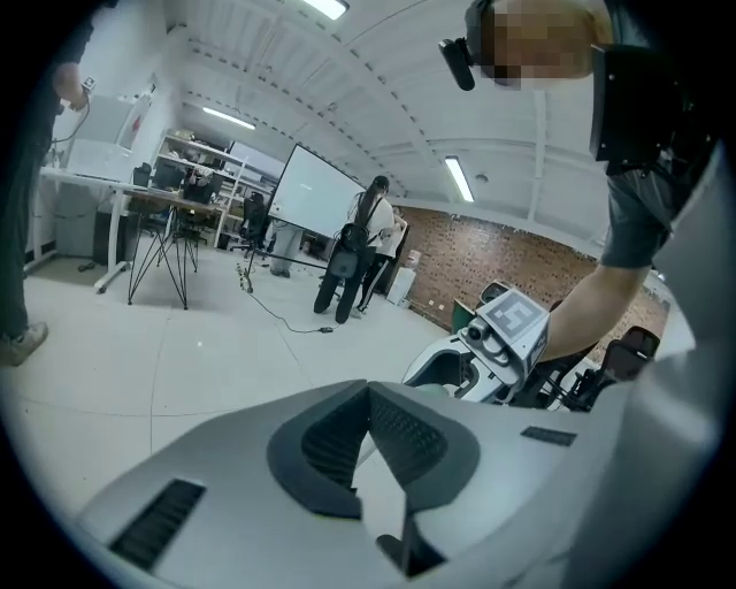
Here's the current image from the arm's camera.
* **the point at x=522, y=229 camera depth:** 3.25 m
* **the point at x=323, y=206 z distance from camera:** 2.46 m
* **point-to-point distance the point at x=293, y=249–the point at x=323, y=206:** 1.16 m
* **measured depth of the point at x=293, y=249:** 3.18 m
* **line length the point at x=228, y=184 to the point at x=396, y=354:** 5.55 m
